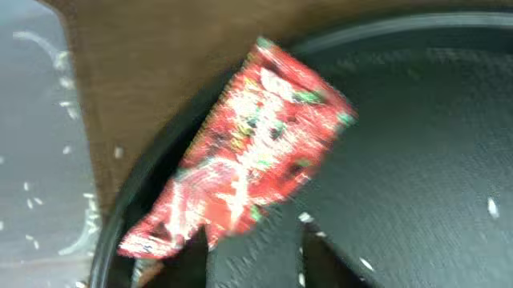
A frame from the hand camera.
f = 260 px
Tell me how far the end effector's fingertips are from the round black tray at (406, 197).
It measures 9.4 cm.
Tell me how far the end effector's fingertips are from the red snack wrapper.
It measures 5.8 cm.
